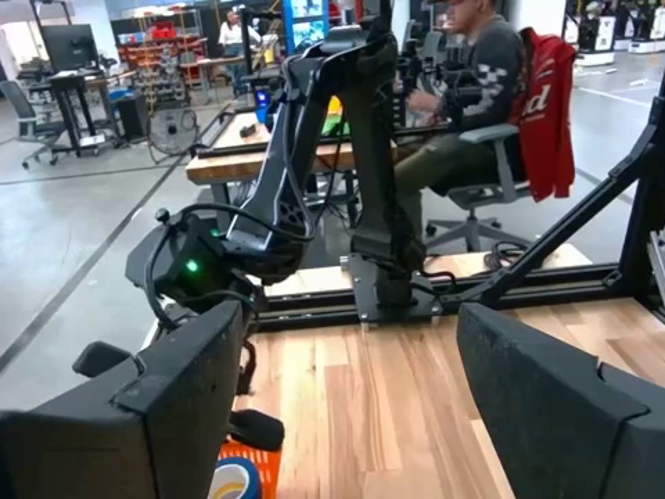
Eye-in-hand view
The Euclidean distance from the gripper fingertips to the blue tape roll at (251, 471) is 37.2 cm.
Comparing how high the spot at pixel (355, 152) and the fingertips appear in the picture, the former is higher.
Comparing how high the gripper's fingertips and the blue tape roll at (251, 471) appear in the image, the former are higher.
